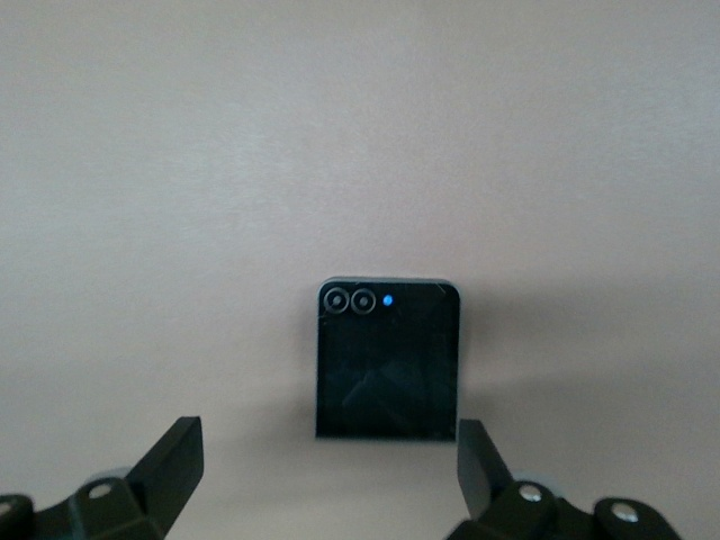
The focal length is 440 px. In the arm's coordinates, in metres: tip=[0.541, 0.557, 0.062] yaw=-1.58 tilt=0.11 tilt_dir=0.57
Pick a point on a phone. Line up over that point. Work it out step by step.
Phone: pixel (388, 332)
Where the gripper would land: (347, 385)
Error right in the image ≈ 0.021 m
Error up in the image ≈ 0.027 m
Image right, in the arm's axes = (cos(yaw), sin(yaw)) = (cos(-1.58), sin(-1.58)) = (-0.009, -1.000)
Image up, in the arm's axes = (-sin(yaw), cos(yaw)) = (1.000, -0.009)
Move = error right × image right + error up × image up = 0.021 × (-0.009, -1.000) + 0.027 × (1.000, -0.009) = (0.027, -0.021) m
Goal = tip + move = (0.541, 0.557) + (0.027, -0.021) = (0.568, 0.536) m
Length of the move = √(0.027² + (-0.021)²) = 0.034 m
Lined up already (within 0.02 m)? 0.034 ≥ 0.02, so no
